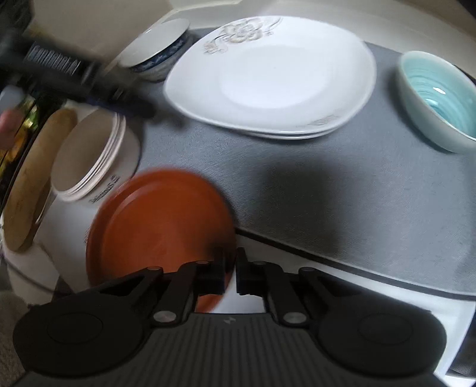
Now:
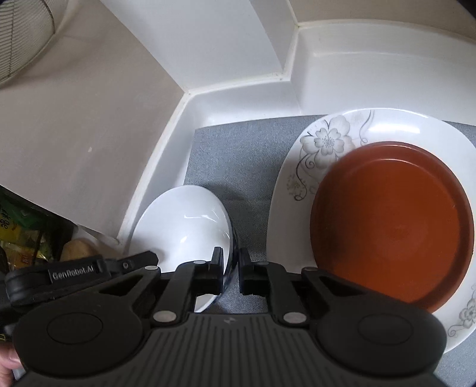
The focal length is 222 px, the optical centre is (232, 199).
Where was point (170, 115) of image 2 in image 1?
[158, 18]
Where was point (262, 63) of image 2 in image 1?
out of view
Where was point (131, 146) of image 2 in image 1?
[124, 28]
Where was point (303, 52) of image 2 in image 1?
out of view
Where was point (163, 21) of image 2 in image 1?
out of view
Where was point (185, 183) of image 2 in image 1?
hidden
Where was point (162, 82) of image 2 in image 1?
out of view
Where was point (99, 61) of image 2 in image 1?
out of view
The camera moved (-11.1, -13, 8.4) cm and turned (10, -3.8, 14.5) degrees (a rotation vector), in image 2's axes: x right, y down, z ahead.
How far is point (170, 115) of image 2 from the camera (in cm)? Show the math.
Same point in image 1: (158, 18)
Lens distortion: too large to triangulate
Depth: about 28.1 cm
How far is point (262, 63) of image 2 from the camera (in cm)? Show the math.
Same point in image 1: out of view, so can't triangulate
Depth: about 21.7 cm
